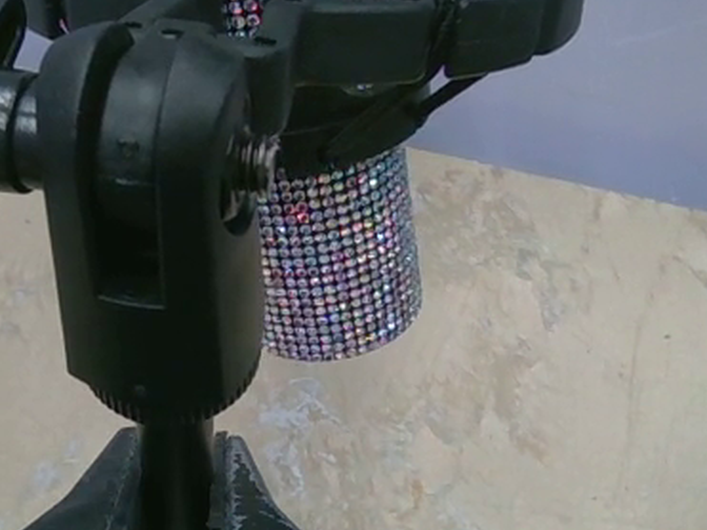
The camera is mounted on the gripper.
For this image, determine the depth of the spot at pixel <677, 134>. [m] Answer in a sentence. Answer: The image puts the spot at pixel <677, 134> at a depth of 0.546 m.
Can you tell how far the spot at pixel <584, 185> is from the camera, in m? Answer in a sentence. Answer: The camera sees the spot at pixel <584, 185> at a depth of 0.578 m.
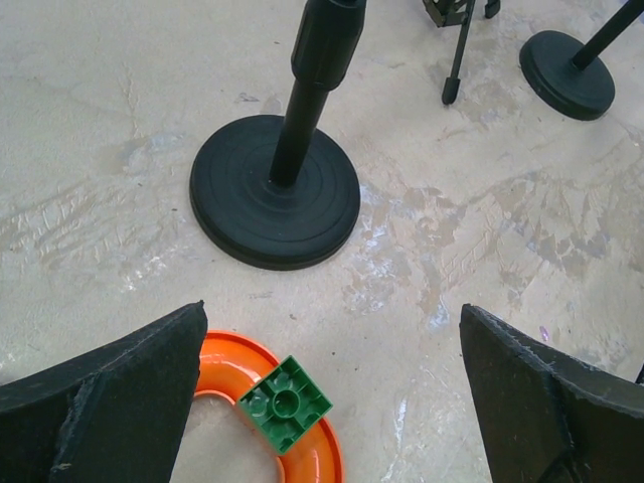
For this image, determine the depth of the spot at pixel <513, 102>. [m] Answer in a sentence. Answer: The image puts the spot at pixel <513, 102> at a depth of 0.399 m.
Can you tell how far the spot at pixel <311, 223> is from the camera, in m? Answer in a sentence. Answer: The camera sees the spot at pixel <311, 223> at a depth of 0.271 m.
